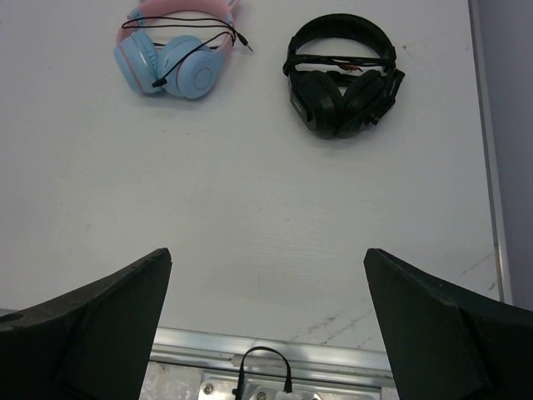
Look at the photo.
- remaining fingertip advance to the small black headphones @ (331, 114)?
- Around 10.7 in to go.
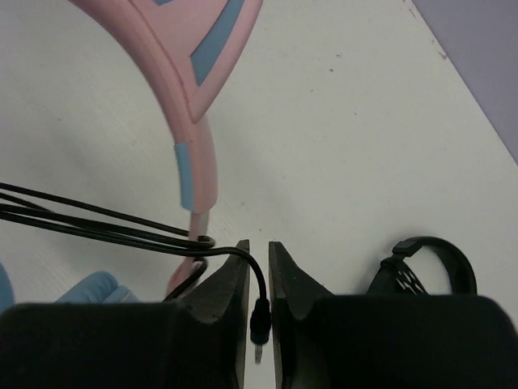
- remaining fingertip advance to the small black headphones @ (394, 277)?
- Around 4.2 in to go.
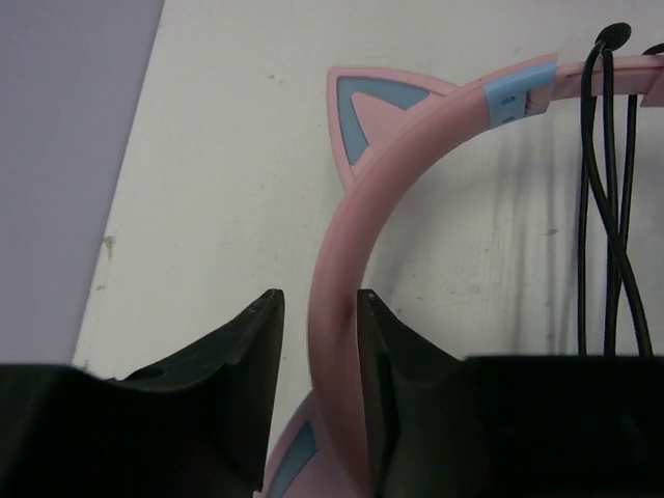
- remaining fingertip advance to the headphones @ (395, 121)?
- Around 1.6 in to go.
